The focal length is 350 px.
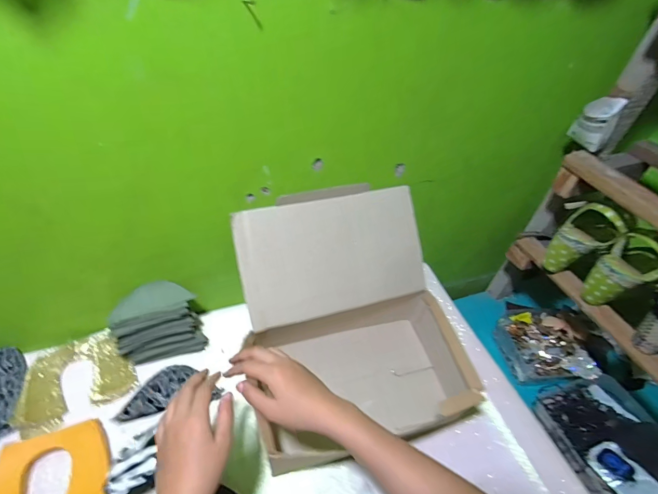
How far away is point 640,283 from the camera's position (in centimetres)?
54.1

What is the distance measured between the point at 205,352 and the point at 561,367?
0.705m

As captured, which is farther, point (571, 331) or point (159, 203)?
point (571, 331)

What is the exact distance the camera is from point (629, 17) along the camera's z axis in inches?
20.71

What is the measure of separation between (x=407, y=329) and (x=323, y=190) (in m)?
0.323

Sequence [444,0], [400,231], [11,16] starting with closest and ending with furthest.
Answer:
[11,16] → [444,0] → [400,231]

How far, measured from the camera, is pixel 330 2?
38.4 cm

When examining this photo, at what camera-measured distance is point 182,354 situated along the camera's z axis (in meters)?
0.620

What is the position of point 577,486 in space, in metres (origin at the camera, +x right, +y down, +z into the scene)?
(0.353, 0.342, 0.510)

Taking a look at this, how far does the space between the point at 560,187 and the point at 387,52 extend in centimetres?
41.7

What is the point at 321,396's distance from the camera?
0.384 metres

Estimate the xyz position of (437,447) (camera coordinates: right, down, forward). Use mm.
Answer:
(175, 326, 572)

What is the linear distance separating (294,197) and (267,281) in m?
0.143

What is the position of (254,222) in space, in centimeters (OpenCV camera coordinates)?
(-12.0, -3.9, 55.4)

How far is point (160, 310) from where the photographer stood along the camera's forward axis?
22.68 inches

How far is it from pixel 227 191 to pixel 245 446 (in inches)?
15.11

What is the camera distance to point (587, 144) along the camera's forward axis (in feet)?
2.056

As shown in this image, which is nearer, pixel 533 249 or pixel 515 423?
pixel 515 423

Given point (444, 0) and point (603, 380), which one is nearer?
point (444, 0)

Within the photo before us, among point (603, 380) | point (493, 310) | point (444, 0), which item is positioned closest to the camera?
point (444, 0)

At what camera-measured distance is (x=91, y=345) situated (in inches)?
23.79

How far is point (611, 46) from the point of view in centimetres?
55.4

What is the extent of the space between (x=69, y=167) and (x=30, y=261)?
0.168 m
